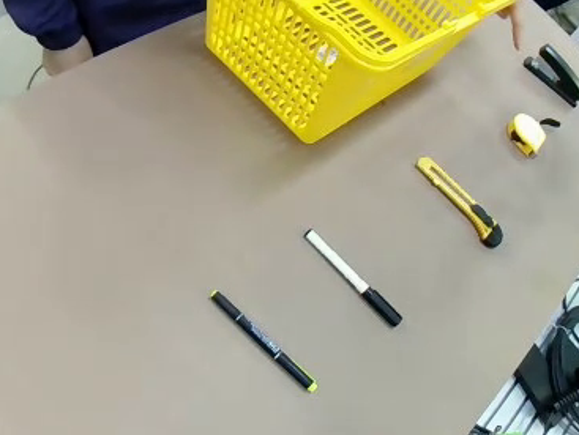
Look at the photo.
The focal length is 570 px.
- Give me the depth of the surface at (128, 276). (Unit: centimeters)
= 52
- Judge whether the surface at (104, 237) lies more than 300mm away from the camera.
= Yes
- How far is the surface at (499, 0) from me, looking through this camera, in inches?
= 24
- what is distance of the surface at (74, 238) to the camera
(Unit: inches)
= 21
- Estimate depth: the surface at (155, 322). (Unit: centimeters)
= 51
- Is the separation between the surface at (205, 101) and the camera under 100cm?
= Yes
